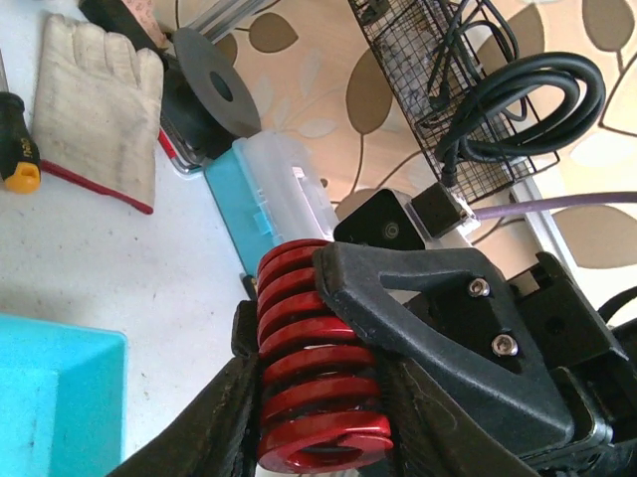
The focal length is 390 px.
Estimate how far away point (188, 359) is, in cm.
42.0
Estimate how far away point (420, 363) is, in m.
0.085
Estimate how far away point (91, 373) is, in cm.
28.2
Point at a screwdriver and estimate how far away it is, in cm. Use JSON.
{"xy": [18, 149], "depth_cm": 32.1}
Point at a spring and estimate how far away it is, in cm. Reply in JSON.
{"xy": [323, 422], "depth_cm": 7.3}
